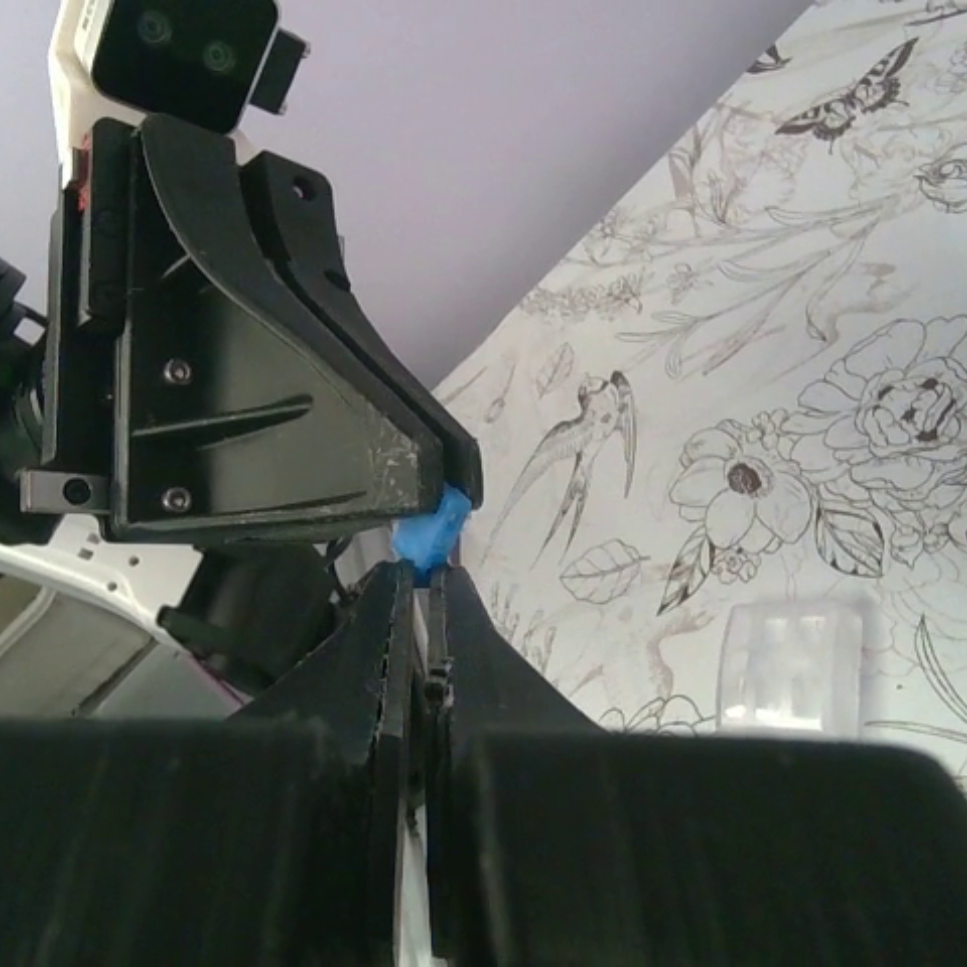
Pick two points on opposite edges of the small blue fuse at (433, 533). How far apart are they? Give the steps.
Real span ≈ 1.6 cm
Edges: (401, 559), (469, 506)
Span in pixels = √((469 - 401)² + (559 - 506)²) = 86 px
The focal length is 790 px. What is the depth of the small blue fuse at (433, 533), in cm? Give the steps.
Distance from the camera = focal length × real span / span in pixels = 790 × 1.6 / 86 = 14.7 cm
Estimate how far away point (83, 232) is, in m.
0.183
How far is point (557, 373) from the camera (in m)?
0.583
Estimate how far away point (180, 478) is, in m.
0.174
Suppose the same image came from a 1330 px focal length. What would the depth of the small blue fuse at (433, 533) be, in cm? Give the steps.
Distance from the camera = focal length × real span / span in pixels = 1330 × 1.6 / 86 = 24.7 cm
